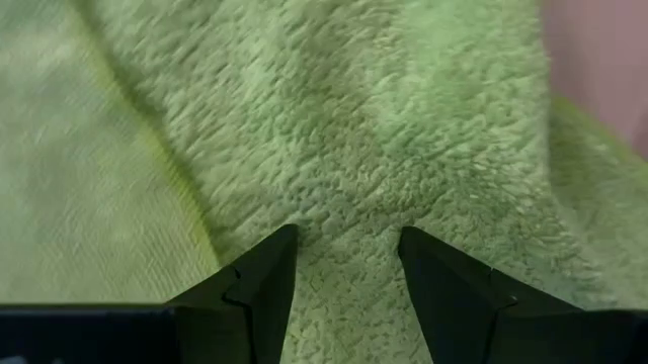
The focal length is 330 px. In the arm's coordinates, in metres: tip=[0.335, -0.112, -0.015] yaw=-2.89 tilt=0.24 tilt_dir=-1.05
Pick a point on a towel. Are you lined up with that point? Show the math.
Towel: pixel (344, 218)
Spot straight below the gripper: (356, 238)
Gap right in the image ≈ -0.004 m
Gap up in the image ≈ 0.006 m
Image right, in the arm's axes = (cos(yaw), sin(yaw)) = (cos(-2.89), sin(-2.89)) = (-0.969, -0.249)
Image up, in the arm's axes = (-sin(yaw), cos(yaw)) = (0.249, -0.969)
Move = gap right × image right + gap up × image up = -0.004 × (-0.969, -0.249) + 0.006 × (0.249, -0.969) = (0.005, -0.005) m
Goal = tip + move = (0.335, -0.112) + (0.005, -0.005) = (0.340, -0.117) m
Distance to move = √(0.005² + (-0.005)²) = 0.007 m
Lined up (within 0.02 m)? 0.007 < 0.02, so yes
